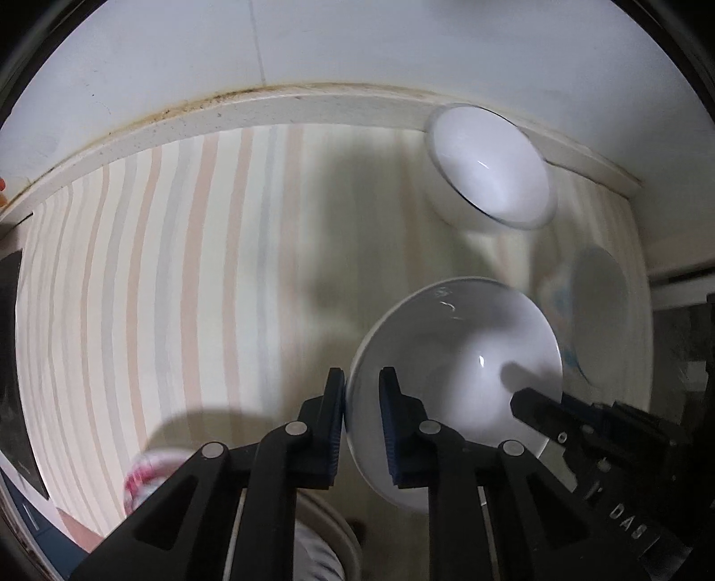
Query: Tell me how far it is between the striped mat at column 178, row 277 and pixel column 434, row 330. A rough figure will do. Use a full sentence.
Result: The 3D distance between the striped mat at column 178, row 277 and pixel column 434, row 330 comes to 0.20 metres.
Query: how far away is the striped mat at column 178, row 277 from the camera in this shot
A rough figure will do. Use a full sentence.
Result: The striped mat at column 178, row 277 sits 0.19 metres from the camera.
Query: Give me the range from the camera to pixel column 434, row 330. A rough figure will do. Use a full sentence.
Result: In camera coordinates, pixel column 434, row 330 has a depth of 0.15 metres.
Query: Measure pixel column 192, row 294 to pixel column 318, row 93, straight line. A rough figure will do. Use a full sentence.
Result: The estimated distance from pixel column 318, row 93 to pixel column 192, row 294 is 0.21 metres.
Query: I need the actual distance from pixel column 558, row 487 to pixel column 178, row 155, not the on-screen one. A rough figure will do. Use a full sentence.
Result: Measured in 3D, the distance from pixel column 558, row 487 to pixel column 178, row 155 is 0.34 metres.
